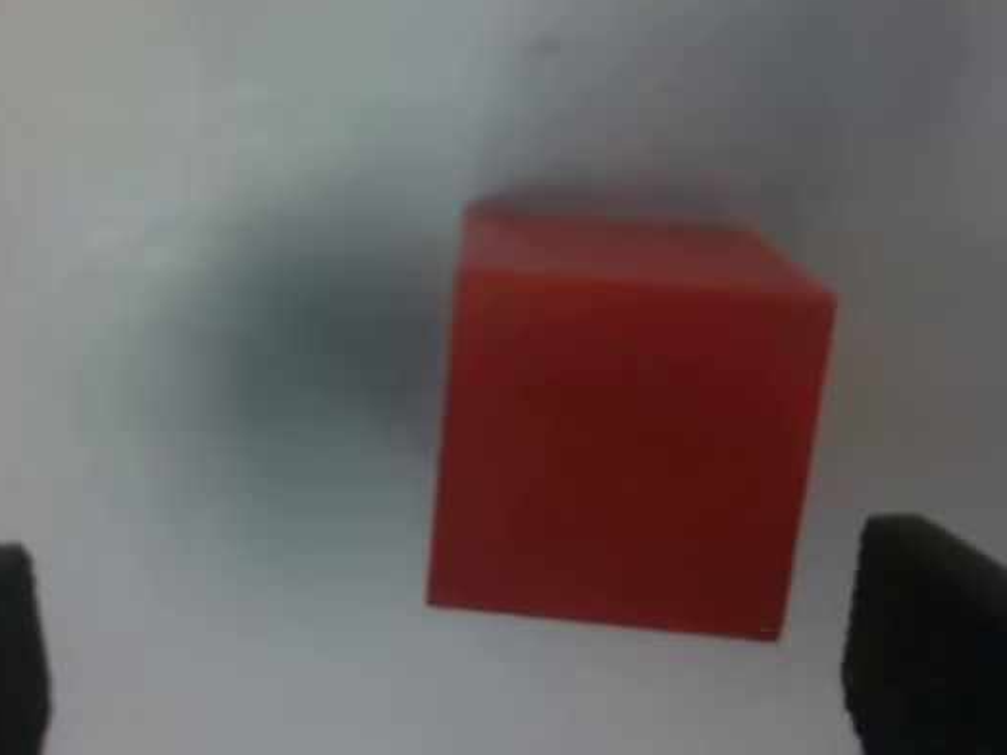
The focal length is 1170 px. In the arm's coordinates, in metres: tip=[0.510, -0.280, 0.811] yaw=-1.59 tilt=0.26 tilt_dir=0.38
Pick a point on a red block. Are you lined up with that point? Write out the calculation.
Red block: at (636, 364)
Going straight down, the gripper lands at: (423, 548)
Offset right in the picture ≈ 0.022 m
Offset up in the picture ≈ 0.021 m
Picture right, in the arm's axes = (cos(yaw), sin(yaw)) = (cos(-1.59), sin(-1.59)) = (-0.019, -1.000)
Picture up, in the arm's axes = (-sin(yaw), cos(yaw)) = (1.000, -0.019)
Move = offset right · picture right + offset up · picture up = 0.022 · (-0.019, -1.000) + 0.021 · (1.000, -0.019) = (0.021, -0.022) m
Goal = tip + move = (0.510, -0.280) + (0.021, -0.022) = (0.531, -0.302) m
Length of the move = √(0.021² + (-0.022)²) = 0.030 m
Lined up (within 0.02 m)? 0.030 ≥ 0.02, so no
